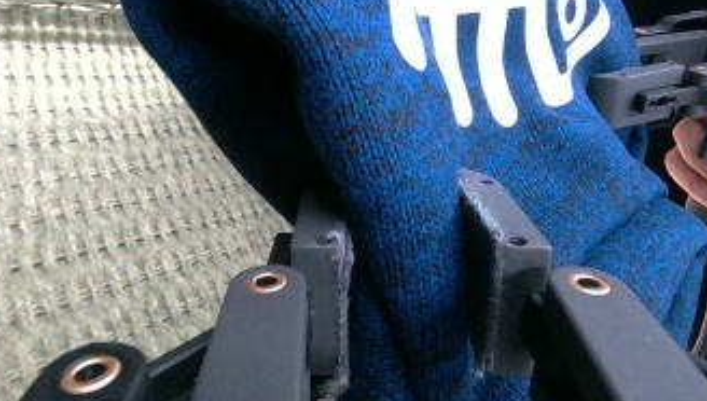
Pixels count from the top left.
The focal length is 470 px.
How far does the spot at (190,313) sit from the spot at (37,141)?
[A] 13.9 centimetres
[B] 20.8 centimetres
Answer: [A]
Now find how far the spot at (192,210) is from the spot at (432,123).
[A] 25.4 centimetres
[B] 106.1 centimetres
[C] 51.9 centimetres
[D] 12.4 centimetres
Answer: [A]
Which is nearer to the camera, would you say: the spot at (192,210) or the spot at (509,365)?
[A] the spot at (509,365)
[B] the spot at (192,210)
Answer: [A]
